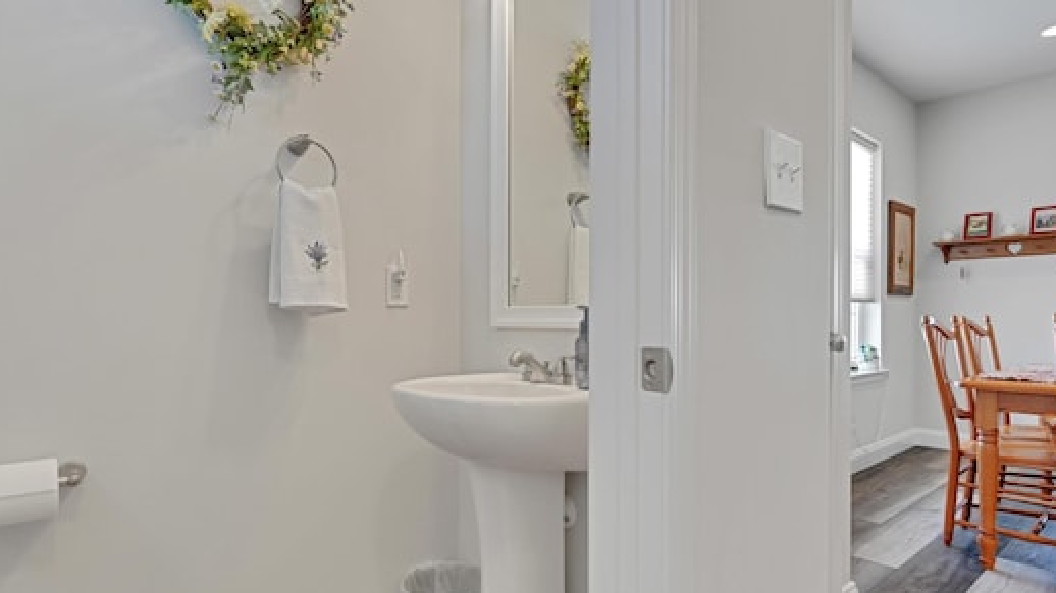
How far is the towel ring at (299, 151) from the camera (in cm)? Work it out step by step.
Edge pixels: (276, 161), (337, 161)
Actual span: about 15.2 cm
Span in pixels = 337 - 276 = 61 px
Focal length: about 620 px
Distance from the camera = focal length * actual span / span in pixels = 620 * 15.2 / 61 = 154.5 cm
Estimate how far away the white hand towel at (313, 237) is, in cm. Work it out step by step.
Edge pixels: (294, 180), (294, 310)
Actual span: about 31.2 cm
Span in pixels = 310 - 180 = 130 px
Distance from the camera = focal length * actual span / span in pixels = 620 * 31.2 / 130 = 148.8 cm
